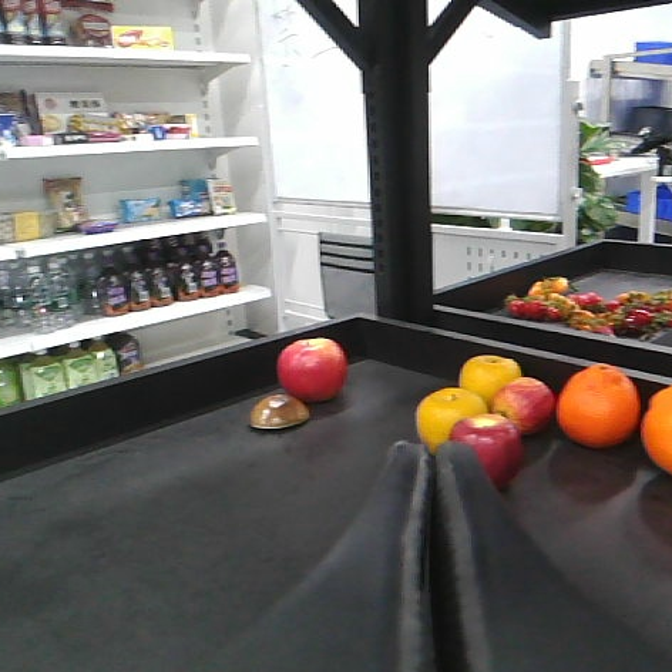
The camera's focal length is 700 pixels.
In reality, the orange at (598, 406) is 90 mm wide.
